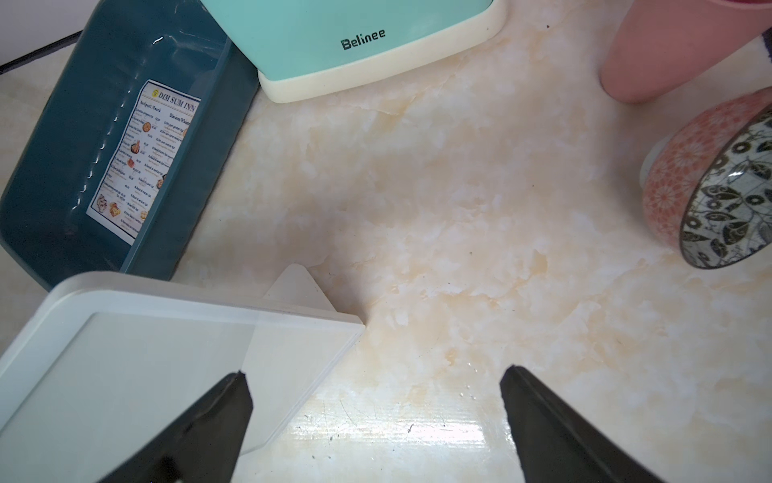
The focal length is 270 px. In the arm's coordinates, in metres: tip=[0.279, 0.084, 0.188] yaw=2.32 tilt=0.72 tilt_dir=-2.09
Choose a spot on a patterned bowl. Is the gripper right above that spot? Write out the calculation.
Patterned bowl: at (684, 197)
Where the gripper would land: (425, 328)
Error right in the picture ≈ 0.172 m
Error up in the picture ≈ 0.087 m
Picture right, in the arm's axes = (cos(yaw), sin(yaw)) = (cos(2.32), sin(2.32)) = (-0.681, 0.732)
Picture up, in the arm's axes = (-sin(yaw), cos(yaw)) = (-0.732, -0.681)
Move = error right × picture right + error up × picture up = 0.172 × (-0.681, 0.732) + 0.087 × (-0.732, -0.681) = (-0.181, 0.067) m
Target = tip + move = (0.279, 0.084) + (-0.181, 0.067) = (0.098, 0.151) m
Distance to move = √((-0.181)² + 0.067²) = 0.193 m
Lined up (within 0.02 m)? 0.193 ≥ 0.02, so no
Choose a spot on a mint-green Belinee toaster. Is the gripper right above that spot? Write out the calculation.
Mint-green Belinee toaster: at (320, 47)
Where the gripper would land: (425, 328)
Error right in the picture ≈ -0.089 m
Error up in the picture ≈ 0.255 m
Picture right, in the arm's axes = (cos(yaw), sin(yaw)) = (cos(2.32), sin(2.32)) = (-0.681, 0.732)
Picture up, in the arm's axes = (-sin(yaw), cos(yaw)) = (-0.732, -0.681)
Move = error right × picture right + error up × picture up = -0.089 × (-0.681, 0.732) + 0.255 × (-0.732, -0.681) = (-0.126, -0.239) m
Target = tip + move = (0.279, 0.084) + (-0.126, -0.239) = (0.153, -0.155) m
Distance to move = √((-0.126)² + (-0.239)²) = 0.270 m
Lined up (within 0.02 m)? 0.270 ≥ 0.02, so no
